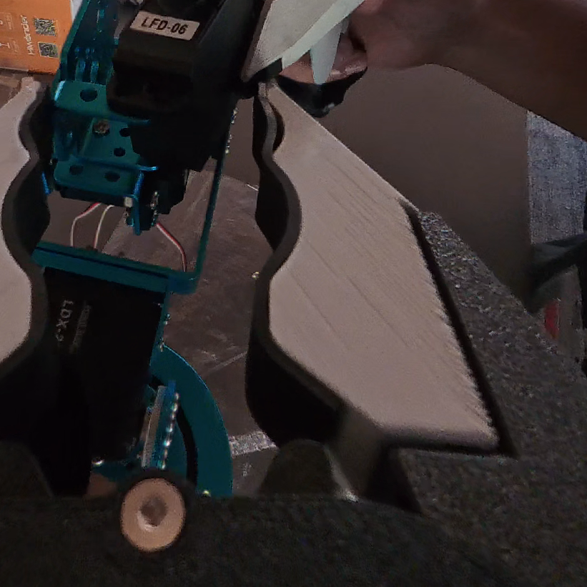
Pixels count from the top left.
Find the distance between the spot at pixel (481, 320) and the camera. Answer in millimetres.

85 mm

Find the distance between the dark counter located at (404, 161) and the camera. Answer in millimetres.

473 mm

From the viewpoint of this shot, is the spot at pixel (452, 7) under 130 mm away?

no

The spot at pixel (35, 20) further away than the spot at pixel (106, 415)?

yes

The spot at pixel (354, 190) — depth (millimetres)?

101 mm

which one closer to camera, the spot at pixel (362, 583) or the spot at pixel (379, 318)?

the spot at pixel (362, 583)

